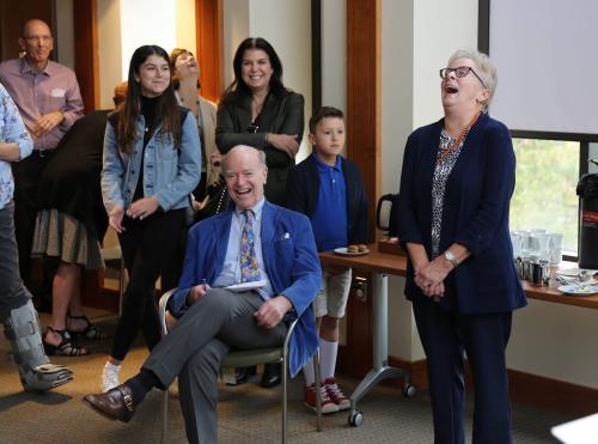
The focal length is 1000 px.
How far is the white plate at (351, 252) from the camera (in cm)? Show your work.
Endpoints: (333, 252), (369, 251)
True span ≈ 14.5 cm
Span in pixels = √((369 − 333)² + (252 − 251)²) = 36 px
Distance from the camera = focal length × true span ÷ span in pixels = 1000 × 14.5 ÷ 36 = 402.8 cm
